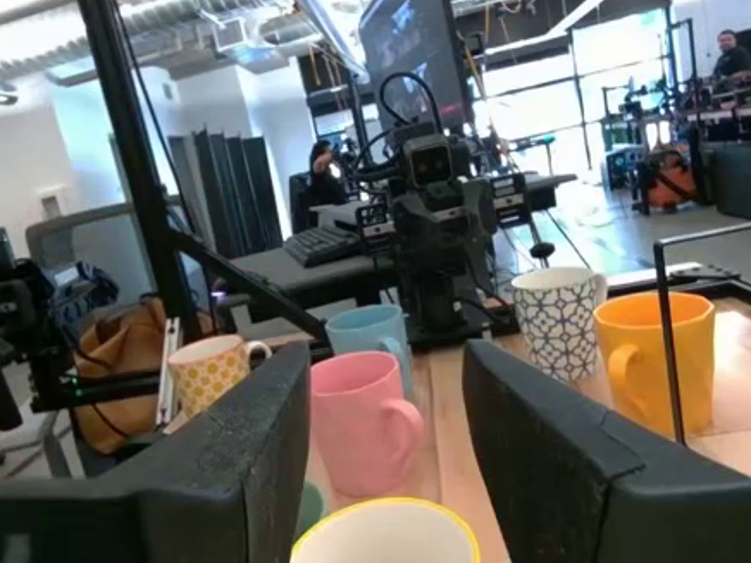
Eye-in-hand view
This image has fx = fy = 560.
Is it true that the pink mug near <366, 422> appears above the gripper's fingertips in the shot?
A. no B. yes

A

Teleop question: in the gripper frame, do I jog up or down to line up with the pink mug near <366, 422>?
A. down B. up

A

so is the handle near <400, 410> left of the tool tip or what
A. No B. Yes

A

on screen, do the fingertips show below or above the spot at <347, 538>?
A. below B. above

B

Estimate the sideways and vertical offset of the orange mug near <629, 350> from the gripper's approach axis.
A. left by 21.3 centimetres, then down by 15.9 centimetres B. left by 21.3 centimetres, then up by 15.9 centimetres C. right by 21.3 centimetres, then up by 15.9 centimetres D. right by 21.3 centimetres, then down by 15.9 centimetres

D

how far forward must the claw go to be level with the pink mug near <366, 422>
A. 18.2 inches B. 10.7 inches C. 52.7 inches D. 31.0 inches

B

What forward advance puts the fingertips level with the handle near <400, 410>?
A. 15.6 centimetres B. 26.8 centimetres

B

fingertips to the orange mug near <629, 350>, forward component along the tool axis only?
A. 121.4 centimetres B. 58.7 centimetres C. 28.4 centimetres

C

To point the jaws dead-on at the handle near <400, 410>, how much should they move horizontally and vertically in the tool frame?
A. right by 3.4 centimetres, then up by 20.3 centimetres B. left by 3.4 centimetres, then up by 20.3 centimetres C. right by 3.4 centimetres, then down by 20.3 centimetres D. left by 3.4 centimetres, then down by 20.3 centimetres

C

